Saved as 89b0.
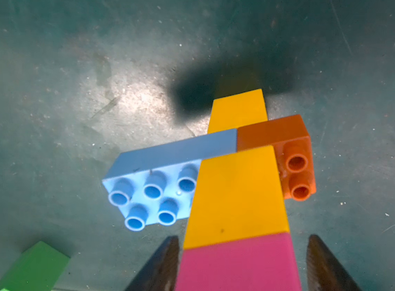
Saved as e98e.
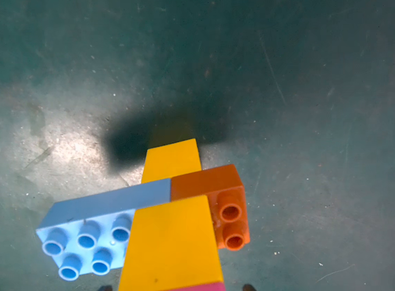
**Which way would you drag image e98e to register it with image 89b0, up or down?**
Up

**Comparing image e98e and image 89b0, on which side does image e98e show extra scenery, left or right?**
Right

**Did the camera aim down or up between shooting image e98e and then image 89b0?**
Down

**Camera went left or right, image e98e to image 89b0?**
Left

